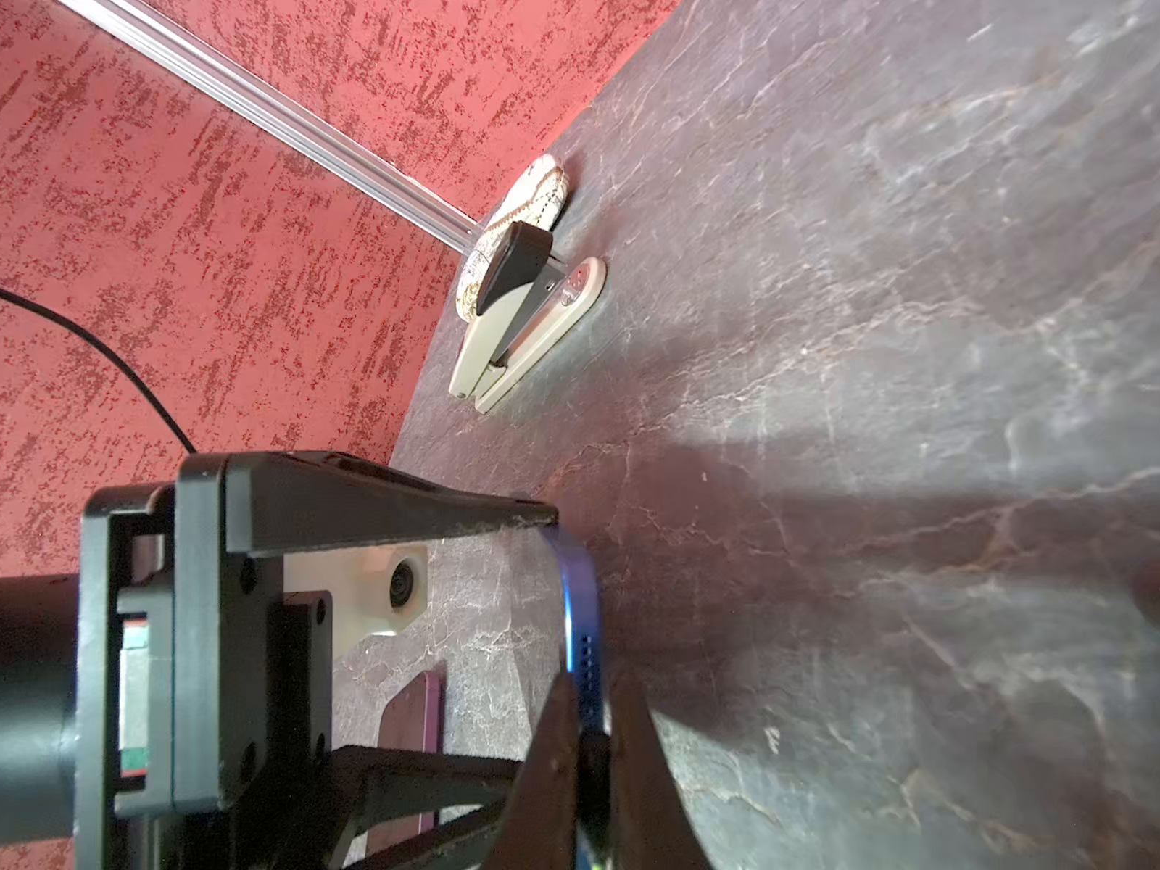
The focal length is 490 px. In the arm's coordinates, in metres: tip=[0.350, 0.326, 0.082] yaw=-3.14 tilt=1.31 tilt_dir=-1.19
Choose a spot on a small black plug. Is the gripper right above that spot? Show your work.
Small black plug: at (594, 760)
Spot straight below the gripper: (802, 738)
Offset right in the image: about 0.011 m, after correcting for the viewing angle (in raw pixels, the point is left of the landing spot)
Offset up in the image: about -0.010 m
Image right, in the arm's axes = (cos(yaw), sin(yaw)) = (cos(-3.14), sin(-3.14)) = (-1.000, -0.002)
Image up, in the arm's axes = (-sin(yaw), cos(yaw)) = (0.002, -1.000)
Move = offset right * image right + offset up * image up = 0.011 * (-1.000, -0.002) + (-0.010) * (0.002, -1.000) = (-0.011, 0.010) m
Target = tip + move = (0.350, 0.326) + (-0.011, 0.010) = (0.339, 0.336) m
Distance to move = sqrt((-0.011)^2 + 0.010^2) = 0.015 m
Lined up (within 0.02 m)? 0.015 < 0.02, so yes
